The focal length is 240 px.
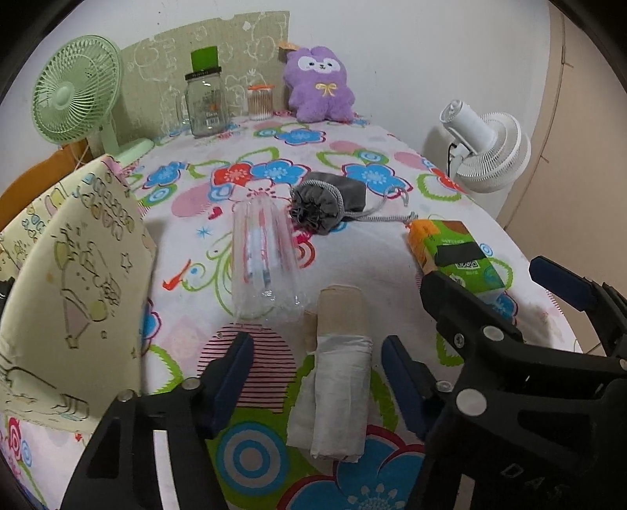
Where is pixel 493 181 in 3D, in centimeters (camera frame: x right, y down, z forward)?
(46.6, -24.3, 47.4)

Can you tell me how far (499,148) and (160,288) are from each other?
2.450 ft

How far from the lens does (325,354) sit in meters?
0.11

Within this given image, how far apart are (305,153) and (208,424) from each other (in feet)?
1.04

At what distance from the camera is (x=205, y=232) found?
19.1 cm

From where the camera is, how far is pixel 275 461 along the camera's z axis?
89 millimetres

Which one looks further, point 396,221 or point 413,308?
point 396,221

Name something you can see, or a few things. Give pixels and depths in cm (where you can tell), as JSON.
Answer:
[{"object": "clear plastic packet", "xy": [262, 259]}, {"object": "rolled cloth", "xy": [341, 377], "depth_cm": 10.1}, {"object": "yellow fabric basket", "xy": [78, 283]}, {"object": "table", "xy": [392, 243], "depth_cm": 18.5}, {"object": "grey drawstring pouch", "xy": [329, 200], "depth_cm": 16.5}]

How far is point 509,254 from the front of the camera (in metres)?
0.18

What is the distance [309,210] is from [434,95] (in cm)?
70.9

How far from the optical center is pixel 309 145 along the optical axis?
1.044 feet

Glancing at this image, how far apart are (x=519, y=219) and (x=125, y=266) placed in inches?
52.65

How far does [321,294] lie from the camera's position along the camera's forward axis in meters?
0.14

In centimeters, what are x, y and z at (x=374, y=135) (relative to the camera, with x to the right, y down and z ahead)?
(10.3, -24.5, 36.7)

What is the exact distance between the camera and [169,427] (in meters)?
0.05

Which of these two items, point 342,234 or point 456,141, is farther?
point 456,141

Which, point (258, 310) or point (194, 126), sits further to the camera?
point (194, 126)

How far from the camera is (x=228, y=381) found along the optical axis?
77 millimetres
